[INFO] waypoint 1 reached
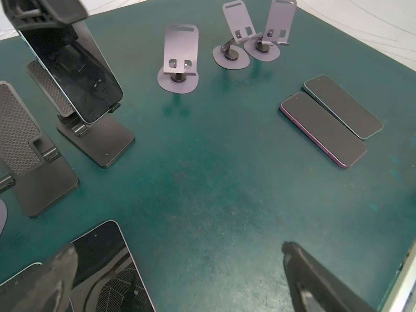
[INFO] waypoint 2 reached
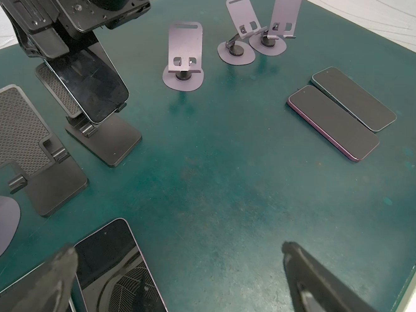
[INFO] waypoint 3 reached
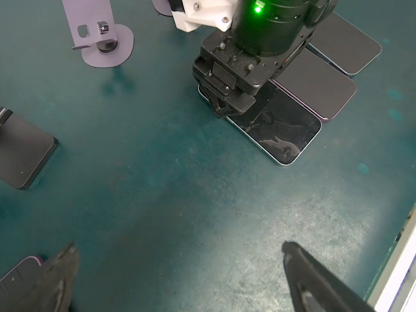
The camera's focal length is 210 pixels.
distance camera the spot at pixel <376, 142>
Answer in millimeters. 280 millimeters
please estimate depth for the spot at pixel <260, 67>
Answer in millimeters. 184 millimeters
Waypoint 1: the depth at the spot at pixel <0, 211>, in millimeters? 241 millimeters
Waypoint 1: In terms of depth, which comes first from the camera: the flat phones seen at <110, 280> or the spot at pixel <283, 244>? the flat phones seen at <110, 280>
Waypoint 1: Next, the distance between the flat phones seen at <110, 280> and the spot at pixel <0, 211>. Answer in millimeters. 166 millimeters
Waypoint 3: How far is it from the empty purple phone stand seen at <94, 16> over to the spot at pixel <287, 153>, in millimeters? 289 millimeters
